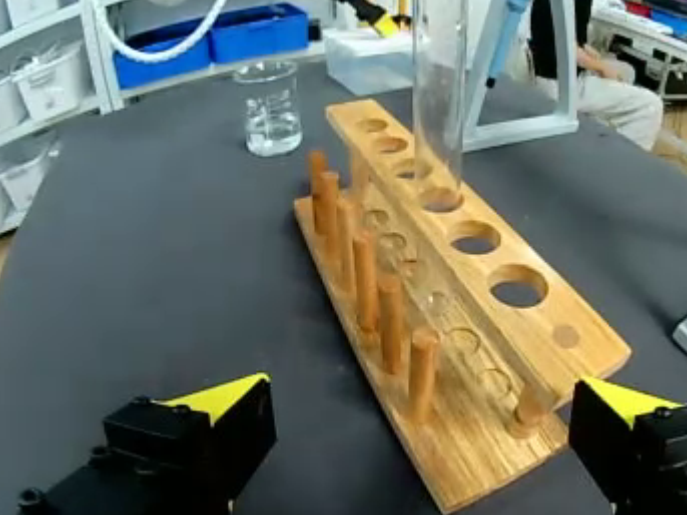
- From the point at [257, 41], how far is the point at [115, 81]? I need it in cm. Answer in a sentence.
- The distance from the point at [257, 41] to the point at [115, 81] is 64 centimeters.
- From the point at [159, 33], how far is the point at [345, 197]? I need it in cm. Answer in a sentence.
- The distance from the point at [159, 33] to the point at [345, 197] is 200 centimeters.
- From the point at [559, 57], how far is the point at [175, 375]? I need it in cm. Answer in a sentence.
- The distance from the point at [559, 57] to the point at [175, 375] is 45 centimeters.
